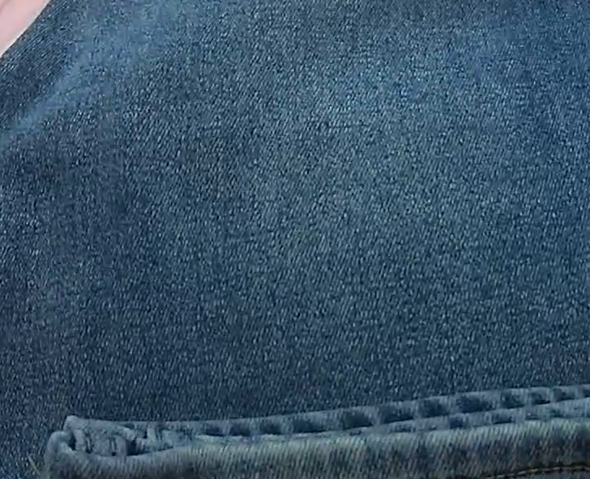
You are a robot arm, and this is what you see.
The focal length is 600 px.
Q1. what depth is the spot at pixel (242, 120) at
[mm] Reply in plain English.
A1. I'd estimate 164 mm.

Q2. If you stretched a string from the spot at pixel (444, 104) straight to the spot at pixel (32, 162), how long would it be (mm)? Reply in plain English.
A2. That's roughly 113 mm.

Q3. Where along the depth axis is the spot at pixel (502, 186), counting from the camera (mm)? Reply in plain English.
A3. It's 145 mm away.

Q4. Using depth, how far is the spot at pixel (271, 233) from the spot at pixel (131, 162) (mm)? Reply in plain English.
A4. About 43 mm.

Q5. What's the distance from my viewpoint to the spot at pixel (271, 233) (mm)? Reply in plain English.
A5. Its depth is about 143 mm.

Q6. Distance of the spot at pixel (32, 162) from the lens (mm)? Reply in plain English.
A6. Roughly 159 mm from the viewpoint.

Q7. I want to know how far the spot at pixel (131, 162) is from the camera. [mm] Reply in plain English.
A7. Somewhere near 154 mm.

